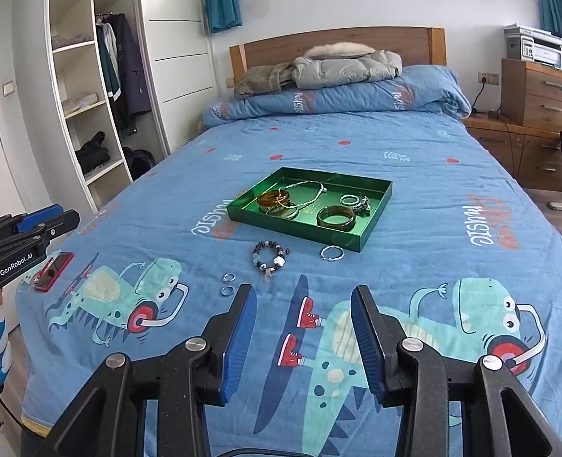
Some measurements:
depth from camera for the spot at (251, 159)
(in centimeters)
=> 93.2 centimeters
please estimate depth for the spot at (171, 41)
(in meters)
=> 1.494 meters
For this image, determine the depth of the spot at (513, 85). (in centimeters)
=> 112.7 centimeters
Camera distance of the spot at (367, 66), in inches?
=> 49.5 inches
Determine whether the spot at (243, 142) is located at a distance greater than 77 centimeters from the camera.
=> yes
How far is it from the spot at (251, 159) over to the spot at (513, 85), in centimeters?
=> 174.6 centimeters
